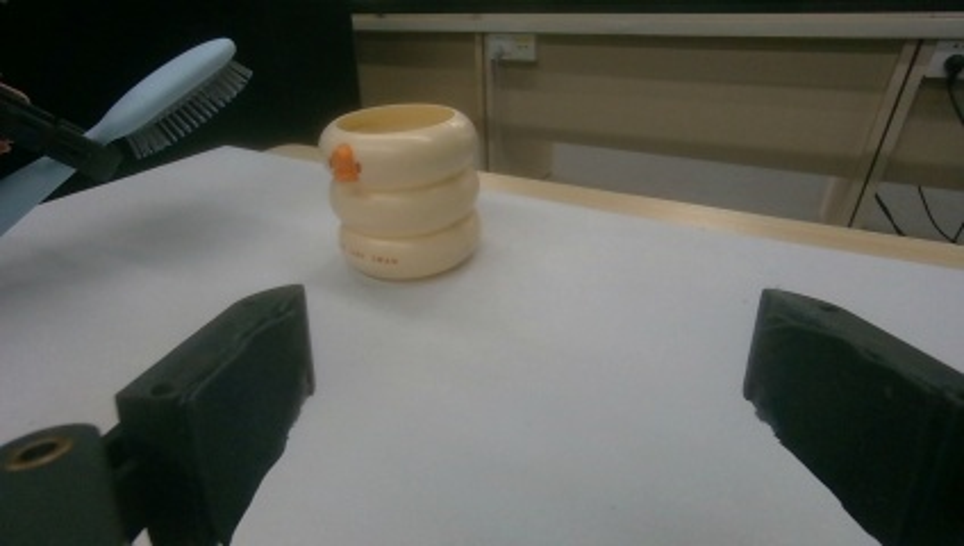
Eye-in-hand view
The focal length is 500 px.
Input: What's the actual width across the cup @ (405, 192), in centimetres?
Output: 9.6 cm
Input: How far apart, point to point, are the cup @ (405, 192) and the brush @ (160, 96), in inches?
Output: 8.1 in
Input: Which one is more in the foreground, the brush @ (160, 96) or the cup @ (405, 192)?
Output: the cup
